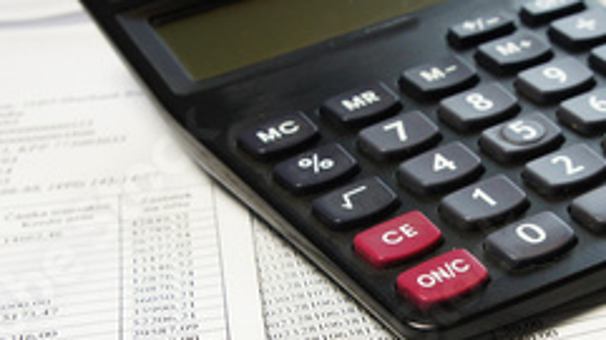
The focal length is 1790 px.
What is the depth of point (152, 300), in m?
0.246
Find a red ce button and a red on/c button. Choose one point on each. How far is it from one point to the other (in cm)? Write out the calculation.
Red ce button: at (396, 240), depth ≈ 23.8 cm
Red on/c button: at (441, 278), depth ≈ 23.3 cm
Offset in the image plane ≈ 0.8 cm
Depth offset = 23.8 − 23.3 = 0.5 cm
Total distance = √(offset in the image plane² + depth offset²) = √(0.8² + 0.5²) = 0.9 cm
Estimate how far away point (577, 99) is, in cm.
26.0
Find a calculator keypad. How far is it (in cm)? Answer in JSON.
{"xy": [519, 149], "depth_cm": 25.1}
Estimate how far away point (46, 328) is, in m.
0.242
